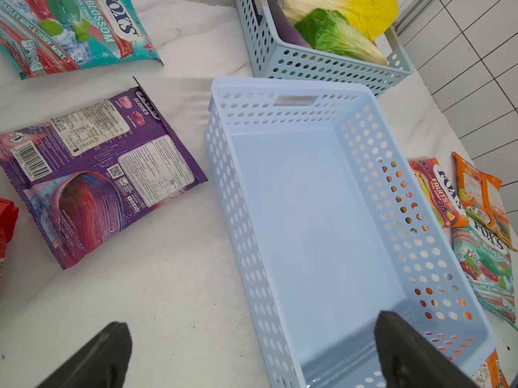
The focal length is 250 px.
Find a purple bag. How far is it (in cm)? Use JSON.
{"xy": [94, 167], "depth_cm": 23.4}
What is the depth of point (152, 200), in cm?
24.6
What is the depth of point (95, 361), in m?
0.082
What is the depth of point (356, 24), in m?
0.422
